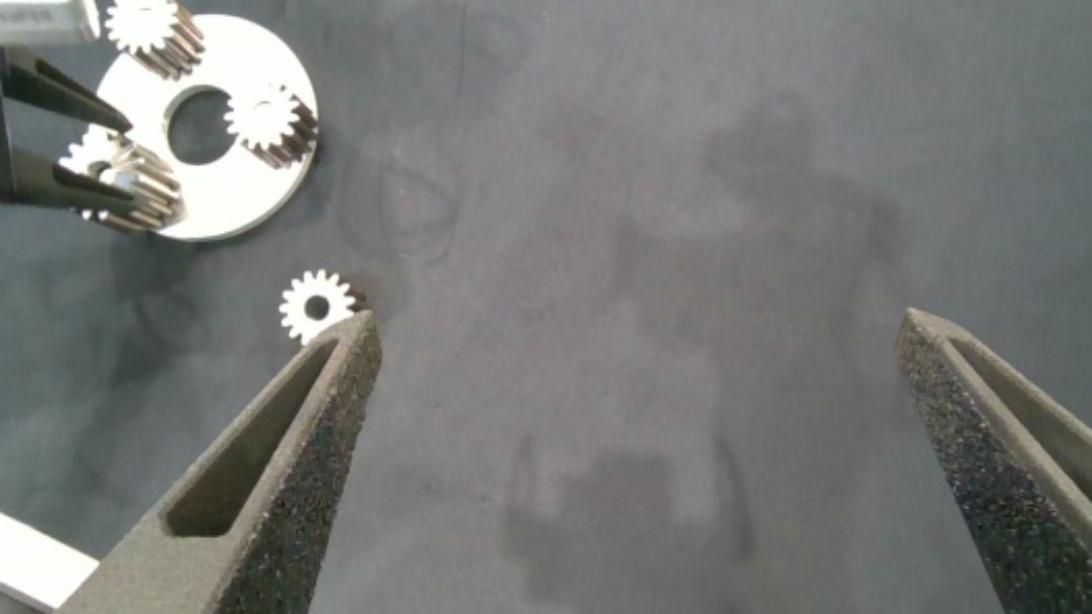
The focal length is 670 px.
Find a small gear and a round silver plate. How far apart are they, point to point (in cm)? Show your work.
Small gear: at (315, 309), depth ~ 37.2 cm
Round silver plate: at (238, 189), depth ~ 39.2 cm
Offset across the image ~ 8.9 cm
Depth offset = 39.2 - 37.2 = 2.0 cm
Total distance = sqrt(offset across the image**2 + depth offset**2) = sqrt(8.9**2 + 2.0**2) = 9.1 cm
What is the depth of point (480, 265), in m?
0.387
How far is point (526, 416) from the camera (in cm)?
37.7
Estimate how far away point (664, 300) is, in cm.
37.8
